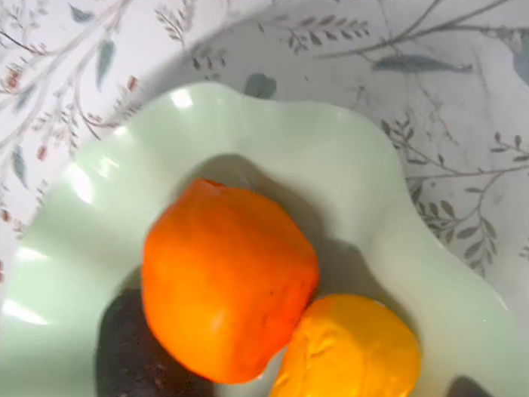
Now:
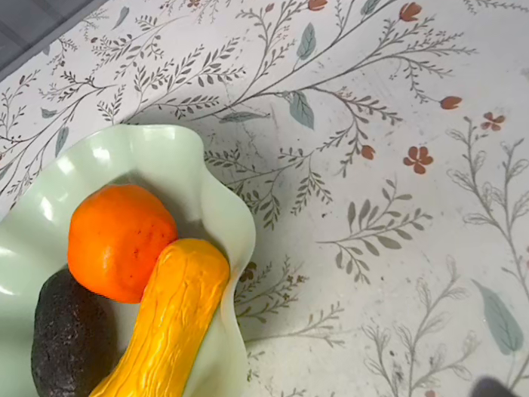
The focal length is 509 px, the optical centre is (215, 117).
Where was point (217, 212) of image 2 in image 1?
[415, 273]
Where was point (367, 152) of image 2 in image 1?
out of view
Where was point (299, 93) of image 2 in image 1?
out of view
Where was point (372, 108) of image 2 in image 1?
out of view
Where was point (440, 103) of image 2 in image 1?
out of view
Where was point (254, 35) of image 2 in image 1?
out of view
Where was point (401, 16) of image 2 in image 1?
out of view
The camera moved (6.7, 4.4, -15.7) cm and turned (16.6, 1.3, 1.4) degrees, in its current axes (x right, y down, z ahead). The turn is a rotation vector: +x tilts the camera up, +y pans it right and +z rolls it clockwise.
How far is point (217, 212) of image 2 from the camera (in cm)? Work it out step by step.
Same point in image 1: (415, 273)
Lens distortion: small, but non-square pixels can throw off triangulation
Estimated depth ≈ 31.5 cm
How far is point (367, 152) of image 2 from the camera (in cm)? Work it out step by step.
Same point in image 1: out of view, so can't triangulate
Estimated depth ≈ 32.8 cm
